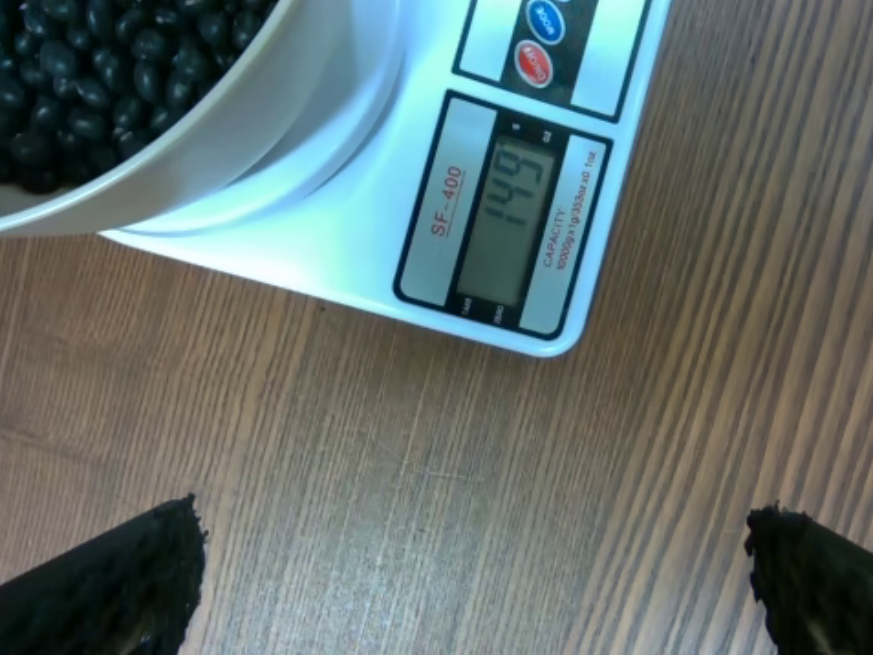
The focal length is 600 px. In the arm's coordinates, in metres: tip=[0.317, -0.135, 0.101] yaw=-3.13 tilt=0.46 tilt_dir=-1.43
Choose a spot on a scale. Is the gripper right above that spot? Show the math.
Scale: at (423, 209)
Where the gripper would land: (509, 425)
Error right in the picture ≈ -0.026 m
Error up in the picture ≈ 0.070 m
Picture right, in the arm's axes = (cos(yaw), sin(yaw)) = (cos(-3.13), sin(-3.13)) = (-1.000, -0.012)
Picture up, in the arm's axes = (-sin(yaw), cos(yaw)) = (0.012, -1.000)
Move = error right × picture right + error up × picture up = -0.026 × (-1.000, -0.012) + 0.070 × (0.012, -1.000) = (0.027, -0.070) m
New position = tip + move = (0.317, -0.135) + (0.027, -0.070) = (0.344, -0.205) m
Distance to move = √(0.027² + (-0.070)²) = 0.075 m
Lined up (within 0.02 m)? 0.075 ≥ 0.02, so no
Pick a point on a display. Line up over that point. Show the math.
Display: at (500, 251)
Where the gripper would land: (509, 425)
Error right in the picture ≈ -0.002 m
Error up in the picture ≈ 0.058 m
Picture right, in the arm's axes = (cos(yaw), sin(yaw)) = (cos(-3.13), sin(-3.13)) = (-1.000, -0.012)
Picture up, in the arm's axes = (-sin(yaw), cos(yaw)) = (0.012, -1.000)
Move = error right × picture right + error up × picture up = -0.002 × (-1.000, -0.012) + 0.058 × (0.012, -1.000) = (0.003, -0.058) m
New position = tip + move = (0.317, -0.135) + (0.003, -0.058) = (0.320, -0.193) m
Distance to move = √(0.003² + (-0.058)²) = 0.058 m
Lined up already (within 0.02 m)? 0.058 ≥ 0.02, so no
